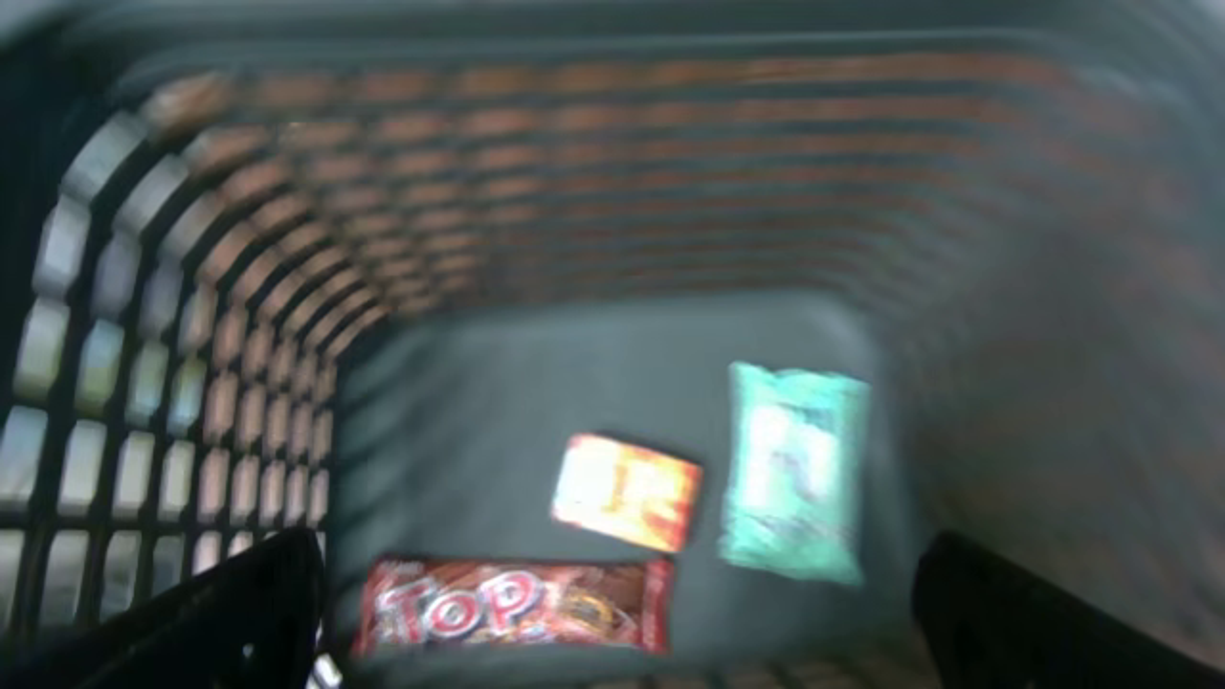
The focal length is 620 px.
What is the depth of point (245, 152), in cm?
24.7
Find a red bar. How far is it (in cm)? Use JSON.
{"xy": [513, 607], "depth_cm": 35.1}
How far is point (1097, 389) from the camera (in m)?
0.263
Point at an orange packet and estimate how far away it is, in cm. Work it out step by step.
Location: (626, 490)
Edges: (559, 473), (693, 510)
Apparent span = √((693 − 559)² + (510 − 473)²) = 139 px
Actual span ≈ 8.5 cm
Depth = focal length × actual span ÷ apparent span = 620 × 8.5 ÷ 139 = 37.9 cm
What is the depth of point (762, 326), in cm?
42.8
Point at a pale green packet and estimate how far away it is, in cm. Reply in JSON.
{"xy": [795, 471], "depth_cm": 38.2}
